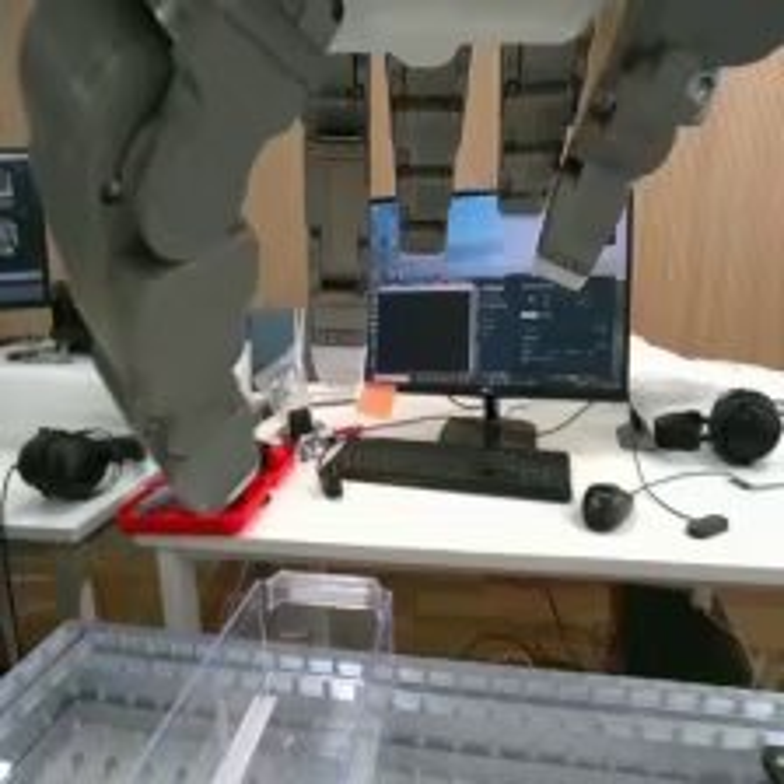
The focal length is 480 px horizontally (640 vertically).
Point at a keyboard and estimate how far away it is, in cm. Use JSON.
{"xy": [533, 474], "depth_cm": 83.2}
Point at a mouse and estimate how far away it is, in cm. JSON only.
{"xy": [607, 509], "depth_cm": 68.7}
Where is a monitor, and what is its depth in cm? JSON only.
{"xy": [22, 236], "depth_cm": 131.9}
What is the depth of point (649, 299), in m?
2.337
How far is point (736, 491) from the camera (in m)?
0.784
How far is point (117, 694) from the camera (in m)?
0.379
